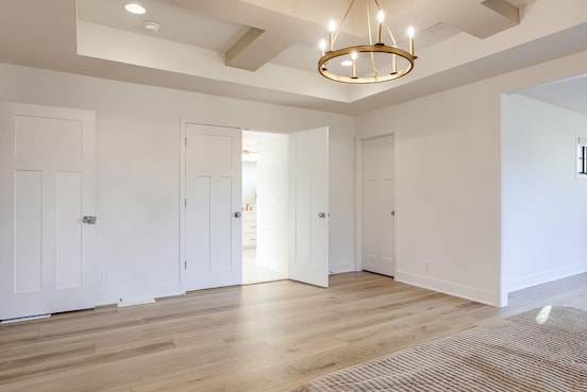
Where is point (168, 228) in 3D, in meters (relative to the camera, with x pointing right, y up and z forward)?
(-1.52, -0.40, 4.54)

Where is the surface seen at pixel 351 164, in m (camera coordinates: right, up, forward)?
(0.95, 0.52, 5.96)

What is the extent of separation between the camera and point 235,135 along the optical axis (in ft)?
16.4

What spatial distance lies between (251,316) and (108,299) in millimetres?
1701

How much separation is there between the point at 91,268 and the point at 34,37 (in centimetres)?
222

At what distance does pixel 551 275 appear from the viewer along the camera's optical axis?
5.17 m

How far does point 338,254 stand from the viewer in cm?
575

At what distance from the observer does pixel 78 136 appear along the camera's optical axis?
154 inches

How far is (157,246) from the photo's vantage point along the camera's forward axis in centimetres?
447

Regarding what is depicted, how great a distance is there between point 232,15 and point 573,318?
9.84ft

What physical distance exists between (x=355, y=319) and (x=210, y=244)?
7.16ft

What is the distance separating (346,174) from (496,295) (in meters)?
2.79

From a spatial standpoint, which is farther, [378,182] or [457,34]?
[378,182]

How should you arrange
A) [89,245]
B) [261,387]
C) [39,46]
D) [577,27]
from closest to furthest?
[261,387], [577,27], [39,46], [89,245]

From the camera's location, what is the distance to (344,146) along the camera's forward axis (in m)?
5.89

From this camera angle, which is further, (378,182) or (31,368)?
(378,182)

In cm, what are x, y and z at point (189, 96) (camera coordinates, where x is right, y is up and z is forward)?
(-130, 125, 468)

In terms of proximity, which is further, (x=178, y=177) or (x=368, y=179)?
(x=368, y=179)

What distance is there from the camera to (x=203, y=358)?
2707 millimetres

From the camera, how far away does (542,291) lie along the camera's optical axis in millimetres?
4581

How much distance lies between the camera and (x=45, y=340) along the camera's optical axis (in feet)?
10.1

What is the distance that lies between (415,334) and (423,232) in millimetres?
1955

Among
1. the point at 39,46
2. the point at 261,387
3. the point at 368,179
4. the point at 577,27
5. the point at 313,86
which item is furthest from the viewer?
the point at 368,179
